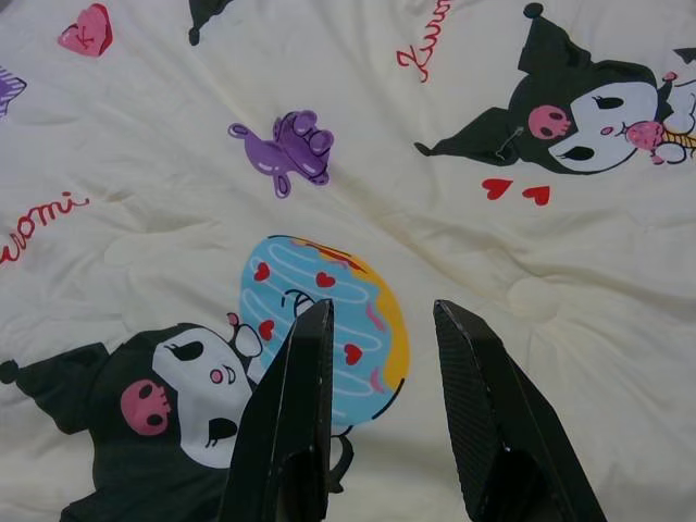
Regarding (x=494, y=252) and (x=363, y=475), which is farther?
(x=494, y=252)

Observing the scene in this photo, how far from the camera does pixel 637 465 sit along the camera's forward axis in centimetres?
26.9

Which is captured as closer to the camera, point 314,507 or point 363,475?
point 314,507

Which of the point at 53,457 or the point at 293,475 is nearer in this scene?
the point at 293,475

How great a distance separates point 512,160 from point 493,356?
34.9cm

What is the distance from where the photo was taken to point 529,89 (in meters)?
0.432

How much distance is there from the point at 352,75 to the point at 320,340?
1.384 feet

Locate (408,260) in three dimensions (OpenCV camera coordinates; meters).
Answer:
(0.047, 0.002, 0.352)

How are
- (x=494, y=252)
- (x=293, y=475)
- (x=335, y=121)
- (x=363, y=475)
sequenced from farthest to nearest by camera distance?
(x=335, y=121) → (x=494, y=252) → (x=363, y=475) → (x=293, y=475)

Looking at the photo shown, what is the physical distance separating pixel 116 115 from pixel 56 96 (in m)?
0.077

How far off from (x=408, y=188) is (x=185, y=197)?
0.196m

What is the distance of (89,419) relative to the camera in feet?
0.998

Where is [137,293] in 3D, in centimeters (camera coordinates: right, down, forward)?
(-16.3, 2.7, 34.5)

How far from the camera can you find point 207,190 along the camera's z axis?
1.303 ft

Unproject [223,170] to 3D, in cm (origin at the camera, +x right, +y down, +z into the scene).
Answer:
(-11.4, -8.0, 40.8)

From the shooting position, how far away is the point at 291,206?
0.388 meters

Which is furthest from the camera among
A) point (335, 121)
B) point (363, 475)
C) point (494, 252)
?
point (335, 121)

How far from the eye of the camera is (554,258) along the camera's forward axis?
0.344 m

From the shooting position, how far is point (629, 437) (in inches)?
10.86

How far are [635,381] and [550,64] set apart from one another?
0.313 meters

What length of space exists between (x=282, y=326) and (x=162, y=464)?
118 mm

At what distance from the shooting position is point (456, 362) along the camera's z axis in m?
0.096

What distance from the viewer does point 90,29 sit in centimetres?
50.0
